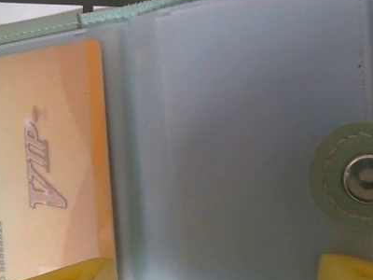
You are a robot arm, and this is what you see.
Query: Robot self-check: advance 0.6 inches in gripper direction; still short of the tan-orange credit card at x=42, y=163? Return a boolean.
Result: true
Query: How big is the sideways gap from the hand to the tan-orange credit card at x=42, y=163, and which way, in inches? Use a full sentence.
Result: The lateral shift required before the jaws line up with the tan-orange credit card at x=42, y=163 is 2.2 inches to the left.
